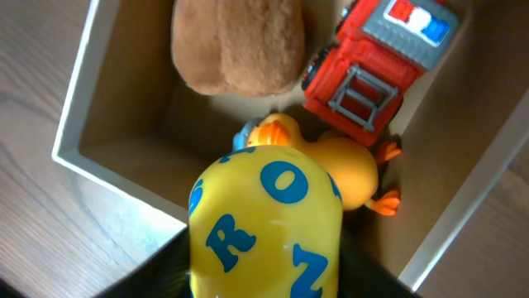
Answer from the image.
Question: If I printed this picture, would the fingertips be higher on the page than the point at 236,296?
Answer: Yes.

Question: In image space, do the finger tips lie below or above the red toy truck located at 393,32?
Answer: Below.

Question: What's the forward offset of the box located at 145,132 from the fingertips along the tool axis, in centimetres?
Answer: 12.1 centimetres.

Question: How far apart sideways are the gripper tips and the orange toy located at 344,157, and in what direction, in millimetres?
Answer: 51 millimetres right.

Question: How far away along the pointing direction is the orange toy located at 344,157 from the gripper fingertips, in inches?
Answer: 3.1 inches.

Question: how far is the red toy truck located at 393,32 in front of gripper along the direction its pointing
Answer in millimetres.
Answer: 68 millimetres.

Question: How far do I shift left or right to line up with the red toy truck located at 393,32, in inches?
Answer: 2.5 inches right.

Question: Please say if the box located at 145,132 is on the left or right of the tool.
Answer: Left.

